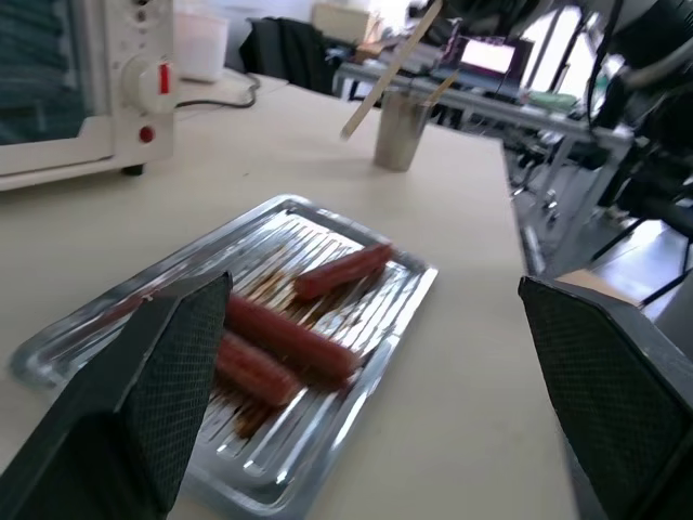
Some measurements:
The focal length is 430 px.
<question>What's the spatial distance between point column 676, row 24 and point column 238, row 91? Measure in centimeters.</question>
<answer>57.0 cm.</answer>
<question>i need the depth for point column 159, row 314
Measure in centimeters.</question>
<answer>7.0 cm.</answer>
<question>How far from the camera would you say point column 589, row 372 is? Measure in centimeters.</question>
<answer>7.4 cm.</answer>
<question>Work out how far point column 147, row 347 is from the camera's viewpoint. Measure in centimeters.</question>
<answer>6.3 cm.</answer>
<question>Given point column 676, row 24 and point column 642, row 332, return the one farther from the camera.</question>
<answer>Point column 676, row 24.</answer>
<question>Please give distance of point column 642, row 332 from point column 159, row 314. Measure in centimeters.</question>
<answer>7.9 cm.</answer>
